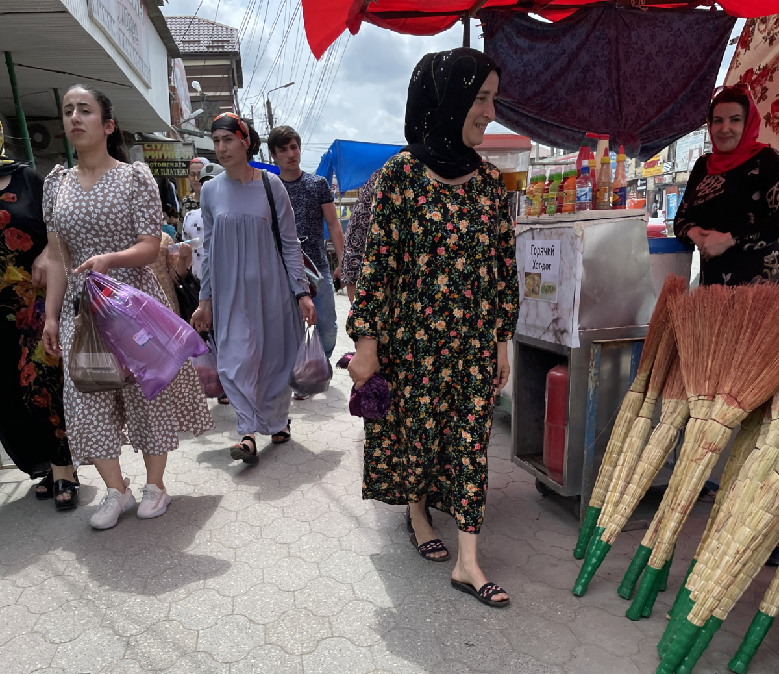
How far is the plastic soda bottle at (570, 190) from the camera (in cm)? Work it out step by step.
Edges: (570, 168), (568, 212)
True size ≈ 20.1 cm
Size in the image = √((570 − 568)² + (212 − 168)²) = 44 px
Focal length ≈ 570 px
Depth = focal length × true size / size in the image = 570 × 20.1 / 44 = 260.4 cm
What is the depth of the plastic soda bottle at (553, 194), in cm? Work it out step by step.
Edges: (557, 168), (549, 214)
True size ≈ 22.2 cm
Size in the image = √((557 − 549)² + (214 − 168)²) = 47 px
Depth = focal length × true size / size in the image = 570 × 22.2 / 47 = 269.2 cm
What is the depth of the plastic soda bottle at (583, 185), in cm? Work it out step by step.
Edges: (582, 164), (580, 211)
True size ≈ 20.6 cm
Size in the image = √((582 − 580)² + (211 − 164)²) = 47 px
Depth = focal length × true size / size in the image = 570 × 20.6 / 47 = 249.8 cm
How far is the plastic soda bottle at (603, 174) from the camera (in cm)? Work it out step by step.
Edges: (605, 148), (603, 209)
True size ≈ 27.7 cm
Size in the image = √((605 − 603)² + (209 − 148)²) = 61 px
Depth = focal length × true size / size in the image = 570 × 27.7 / 61 = 258.8 cm
